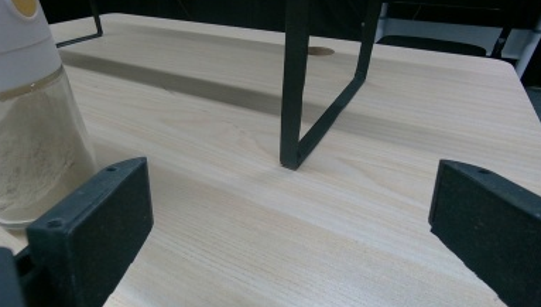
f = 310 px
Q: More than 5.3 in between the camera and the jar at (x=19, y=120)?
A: No
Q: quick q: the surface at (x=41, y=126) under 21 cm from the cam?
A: Yes
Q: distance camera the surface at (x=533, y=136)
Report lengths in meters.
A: 0.168 m
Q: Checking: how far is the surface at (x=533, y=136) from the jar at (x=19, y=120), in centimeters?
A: 22.8 cm
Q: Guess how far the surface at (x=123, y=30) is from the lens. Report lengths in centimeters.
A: 38.6 cm
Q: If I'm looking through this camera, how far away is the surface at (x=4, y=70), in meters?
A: 0.076 m
